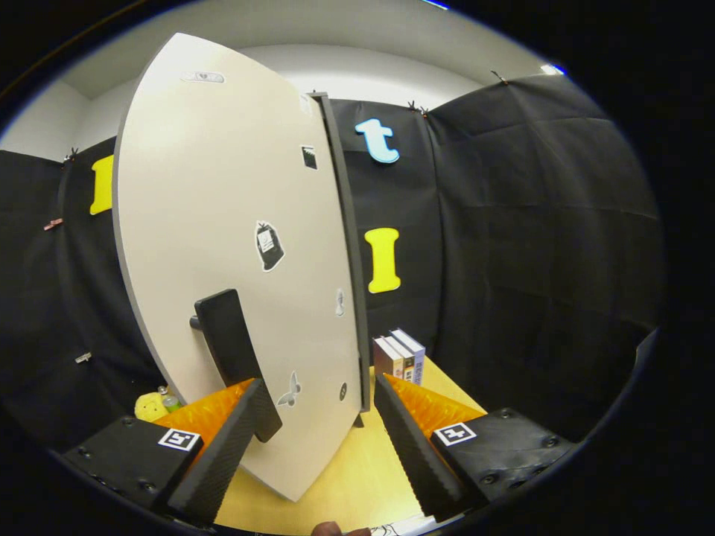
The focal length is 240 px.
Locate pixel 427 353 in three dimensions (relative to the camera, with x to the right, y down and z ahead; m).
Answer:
(0.364, 0.479, 1.125)

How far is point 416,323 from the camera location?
1071 mm

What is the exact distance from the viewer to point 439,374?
0.747 metres

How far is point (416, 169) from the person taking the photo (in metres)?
0.969

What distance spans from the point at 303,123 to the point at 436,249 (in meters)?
0.885

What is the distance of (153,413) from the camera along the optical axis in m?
0.395

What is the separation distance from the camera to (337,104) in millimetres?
829

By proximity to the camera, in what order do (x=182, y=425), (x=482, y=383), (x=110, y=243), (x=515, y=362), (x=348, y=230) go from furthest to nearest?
(x=482, y=383) > (x=515, y=362) > (x=110, y=243) > (x=348, y=230) > (x=182, y=425)

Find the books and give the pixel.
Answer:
[395,360]

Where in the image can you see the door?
[229,246]

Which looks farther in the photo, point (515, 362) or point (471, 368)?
point (471, 368)

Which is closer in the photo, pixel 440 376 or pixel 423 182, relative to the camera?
pixel 440 376

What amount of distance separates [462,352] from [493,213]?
710 mm

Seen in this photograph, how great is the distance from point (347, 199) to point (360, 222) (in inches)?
21.73

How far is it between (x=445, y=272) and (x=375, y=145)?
69.2 centimetres

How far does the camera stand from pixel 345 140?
857 mm

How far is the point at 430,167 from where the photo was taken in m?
0.990

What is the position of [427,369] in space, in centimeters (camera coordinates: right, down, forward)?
(27.0, 41.3, 79.1)

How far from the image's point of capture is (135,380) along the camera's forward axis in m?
0.610
